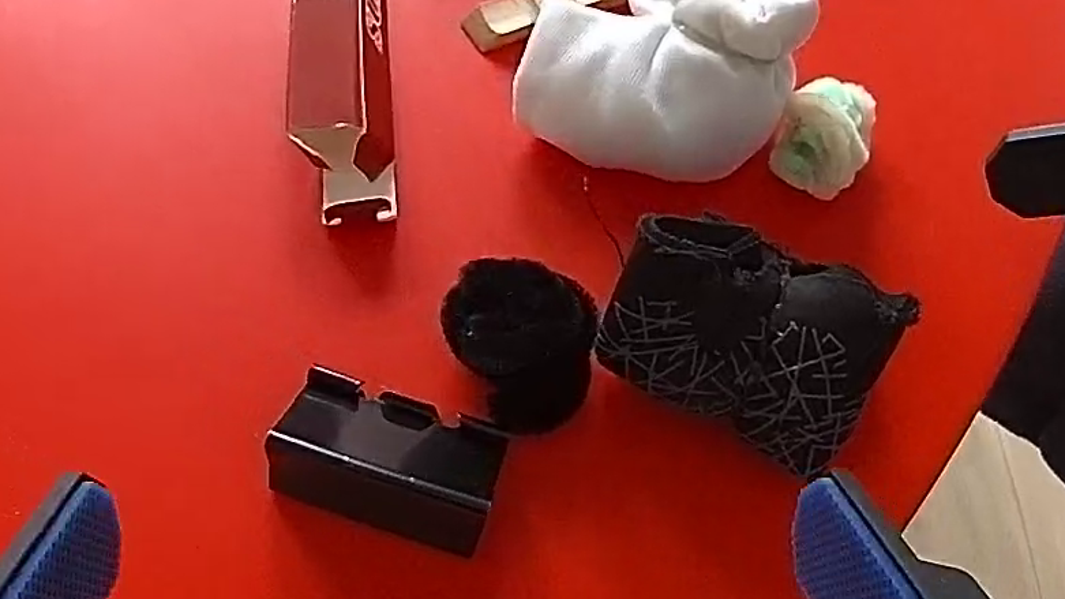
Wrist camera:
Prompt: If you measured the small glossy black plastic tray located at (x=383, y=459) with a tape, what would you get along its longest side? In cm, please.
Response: 3.9 cm

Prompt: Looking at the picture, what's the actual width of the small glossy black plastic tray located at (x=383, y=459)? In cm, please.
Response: 2.5 cm

